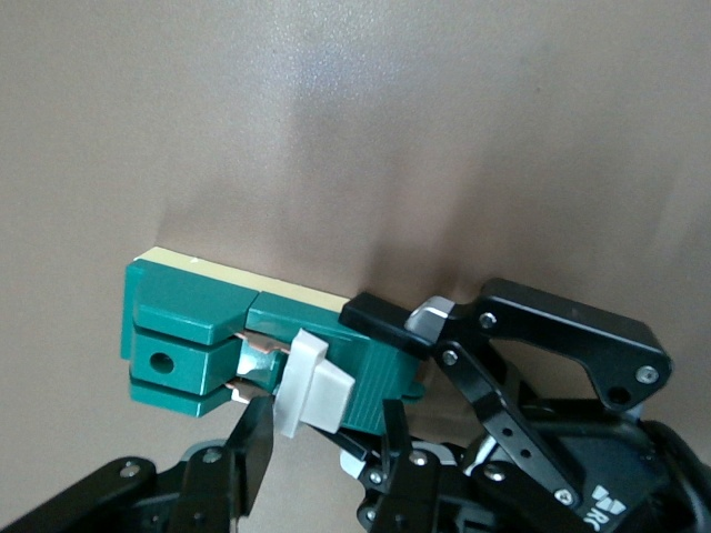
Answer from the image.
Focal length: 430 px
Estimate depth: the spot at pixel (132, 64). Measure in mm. 161 mm
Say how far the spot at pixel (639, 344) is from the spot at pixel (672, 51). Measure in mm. 102 mm
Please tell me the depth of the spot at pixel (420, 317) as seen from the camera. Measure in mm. 153 mm
